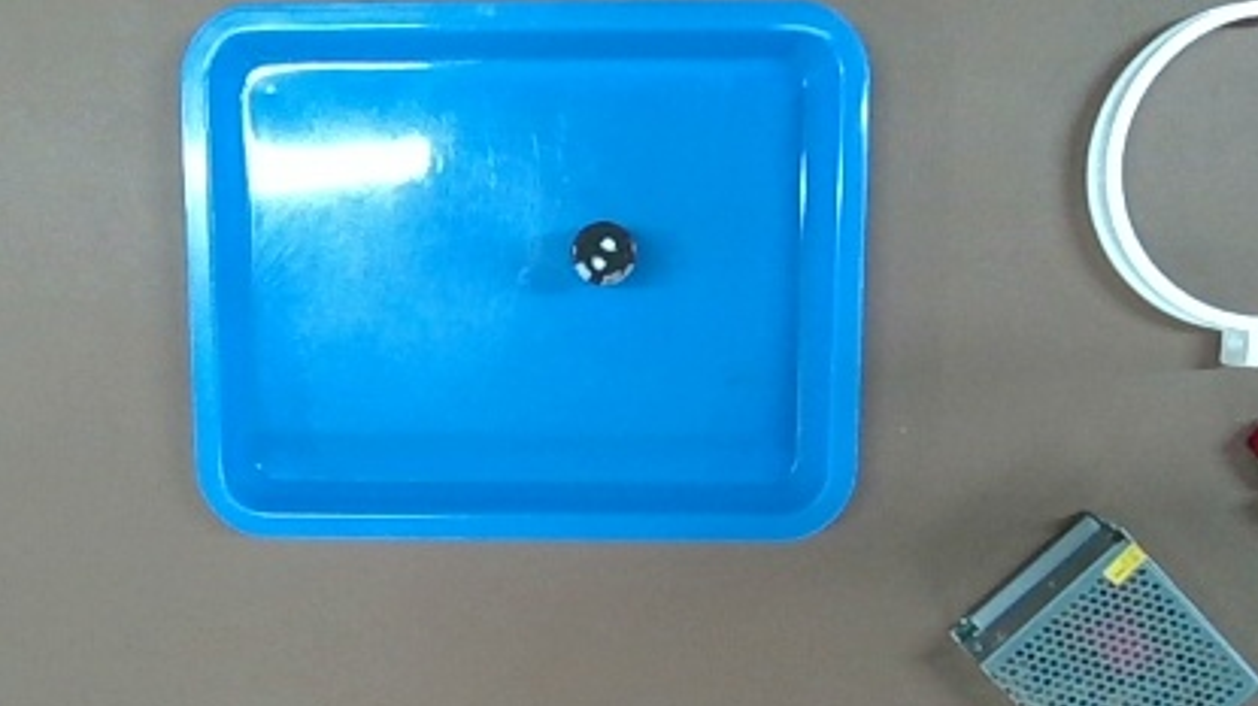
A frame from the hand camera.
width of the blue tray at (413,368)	0.33 m
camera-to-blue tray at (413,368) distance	0.62 m
